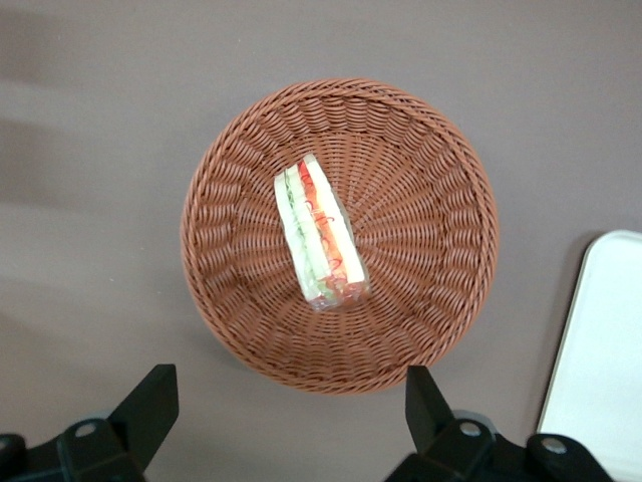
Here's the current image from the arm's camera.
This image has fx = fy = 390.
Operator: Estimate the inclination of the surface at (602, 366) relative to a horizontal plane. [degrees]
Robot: 0
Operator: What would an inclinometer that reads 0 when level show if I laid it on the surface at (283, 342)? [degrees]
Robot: 58
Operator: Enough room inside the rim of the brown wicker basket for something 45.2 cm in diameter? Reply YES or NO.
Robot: NO.
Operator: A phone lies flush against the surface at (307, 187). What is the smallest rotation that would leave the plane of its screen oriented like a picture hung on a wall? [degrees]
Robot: 43
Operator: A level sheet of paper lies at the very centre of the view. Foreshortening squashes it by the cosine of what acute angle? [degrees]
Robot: 4
